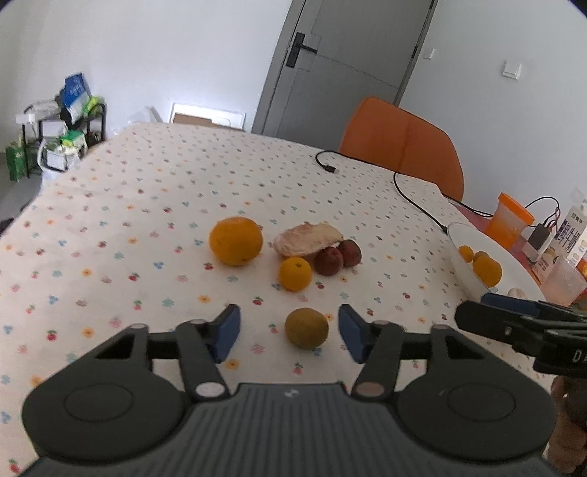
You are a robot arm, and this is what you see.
true distance the table at pixel (147, 206) to the spot at pixel (404, 85) (centimetres):
184.5
the table at pixel (147, 206) depth (from camera) (centimetres):
22.8
the spot at pixel (359, 306)-the spot at pixel (335, 49) closer to camera:
spot at pixel (359, 306)
the spot at pixel (404, 85) z-depth (centimetres):
148.3
the spot at pixel (227, 125) camera range (centimetres):
151.9
